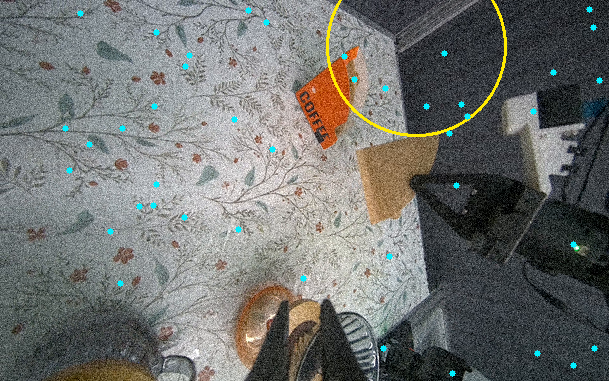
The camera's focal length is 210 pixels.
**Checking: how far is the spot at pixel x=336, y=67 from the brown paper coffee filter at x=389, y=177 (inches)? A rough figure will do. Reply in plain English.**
Straight-line distance, the spot at pixel x=336, y=67 to the brown paper coffee filter at x=389, y=177: 7 in.

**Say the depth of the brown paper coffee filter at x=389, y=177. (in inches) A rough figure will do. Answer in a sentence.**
The brown paper coffee filter at x=389, y=177 appears at a camera distance of 11 in.

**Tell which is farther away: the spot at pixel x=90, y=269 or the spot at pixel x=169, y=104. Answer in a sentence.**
Comparing the spot at pixel x=169, y=104 and the spot at pixel x=90, y=269, the more distant object is the spot at pixel x=169, y=104.

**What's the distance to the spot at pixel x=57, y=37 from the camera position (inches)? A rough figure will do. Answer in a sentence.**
The spot at pixel x=57, y=37 is at a depth of 9 in.

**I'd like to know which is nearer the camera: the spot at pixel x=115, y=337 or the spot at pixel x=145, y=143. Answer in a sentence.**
Measured from the camera, the closer of the spot at pixel x=115, y=337 and the spot at pixel x=145, y=143 is the spot at pixel x=115, y=337.

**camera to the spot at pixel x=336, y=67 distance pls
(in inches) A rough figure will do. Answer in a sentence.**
In this image, the depth of the spot at pixel x=336, y=67 is roughly 13 in.

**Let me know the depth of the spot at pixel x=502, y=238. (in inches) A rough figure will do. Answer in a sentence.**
Looking through the camera, the spot at pixel x=502, y=238 is about 7 in away.

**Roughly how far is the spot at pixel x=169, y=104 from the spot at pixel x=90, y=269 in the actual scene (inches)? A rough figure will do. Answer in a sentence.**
distance from the spot at pixel x=169, y=104 to the spot at pixel x=90, y=269 is roughly 8 in

